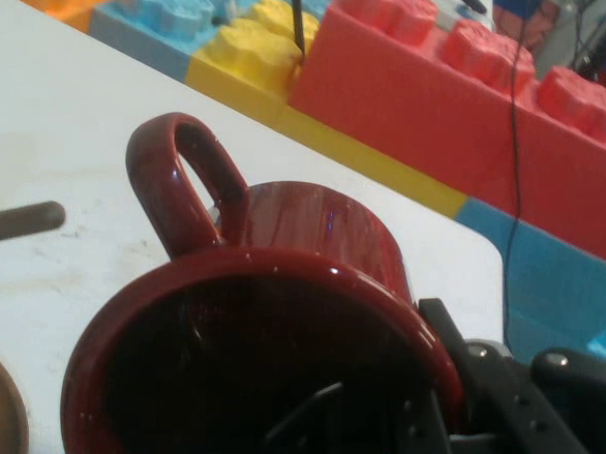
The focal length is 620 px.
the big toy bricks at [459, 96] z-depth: 83 centimetres.
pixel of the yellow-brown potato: Not in the image.
